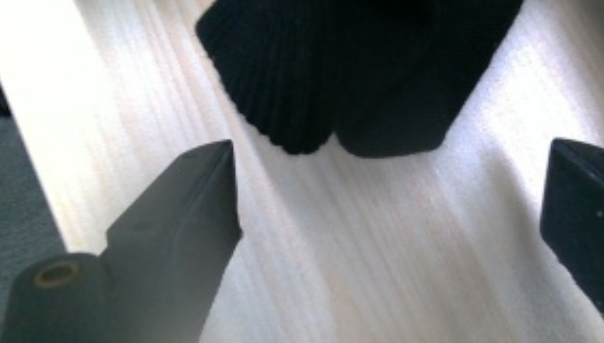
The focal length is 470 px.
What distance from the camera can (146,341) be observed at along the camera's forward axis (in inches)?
2.81

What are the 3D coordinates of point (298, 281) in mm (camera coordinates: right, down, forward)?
(0, 31, 136)

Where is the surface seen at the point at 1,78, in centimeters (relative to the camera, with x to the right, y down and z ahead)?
(-9.5, -3.0, 15.5)

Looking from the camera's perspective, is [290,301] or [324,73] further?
[290,301]

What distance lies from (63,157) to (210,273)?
9.0 centimetres

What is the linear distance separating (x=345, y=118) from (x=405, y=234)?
1.73 inches

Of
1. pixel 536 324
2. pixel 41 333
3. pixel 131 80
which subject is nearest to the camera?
pixel 41 333

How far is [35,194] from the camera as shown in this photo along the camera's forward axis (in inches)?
9.79

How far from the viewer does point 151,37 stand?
0.476 ft

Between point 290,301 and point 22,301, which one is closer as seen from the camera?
point 22,301

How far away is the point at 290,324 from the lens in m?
0.14

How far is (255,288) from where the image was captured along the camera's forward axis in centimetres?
13.9

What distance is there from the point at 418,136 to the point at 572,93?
4.9 centimetres

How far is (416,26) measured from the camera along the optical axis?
0.324 ft

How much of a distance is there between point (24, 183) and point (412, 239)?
211mm

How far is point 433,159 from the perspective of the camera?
4.99 inches

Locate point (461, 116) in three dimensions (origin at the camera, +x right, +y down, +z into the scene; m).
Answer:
(0.044, -0.015, 0.125)

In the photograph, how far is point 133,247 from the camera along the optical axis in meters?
0.07

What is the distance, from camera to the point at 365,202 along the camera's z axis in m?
0.13

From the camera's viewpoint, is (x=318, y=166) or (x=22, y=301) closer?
(x=22, y=301)

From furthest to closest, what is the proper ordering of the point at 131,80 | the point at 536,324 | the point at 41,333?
1. the point at 131,80
2. the point at 536,324
3. the point at 41,333

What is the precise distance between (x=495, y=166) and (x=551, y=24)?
4.2cm

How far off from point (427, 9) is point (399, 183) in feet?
0.16
